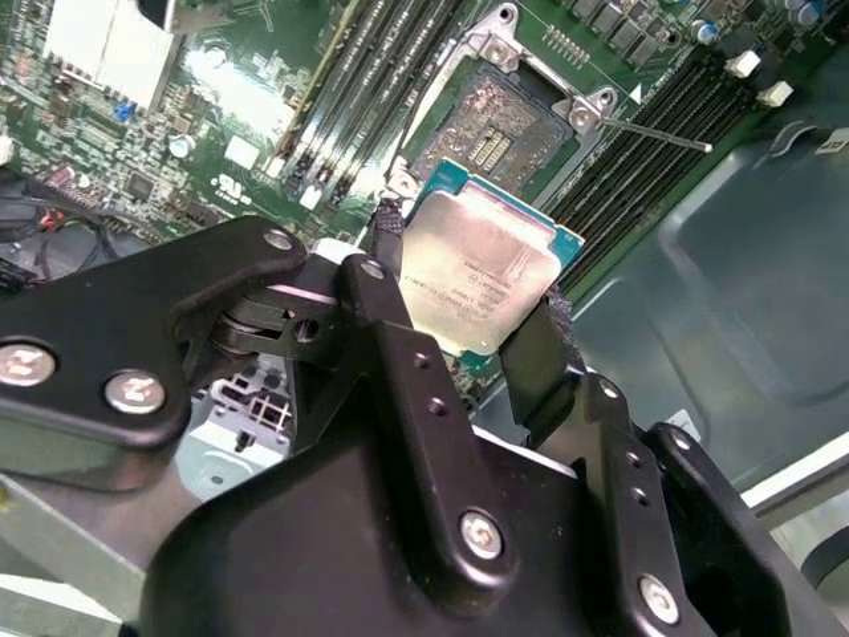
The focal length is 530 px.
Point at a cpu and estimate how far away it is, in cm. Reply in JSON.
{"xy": [495, 252], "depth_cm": 13.9}
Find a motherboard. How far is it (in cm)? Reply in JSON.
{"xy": [198, 161], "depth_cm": 25.2}
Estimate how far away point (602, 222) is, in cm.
25.9
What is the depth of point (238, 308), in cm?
9.8
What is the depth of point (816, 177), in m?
0.20
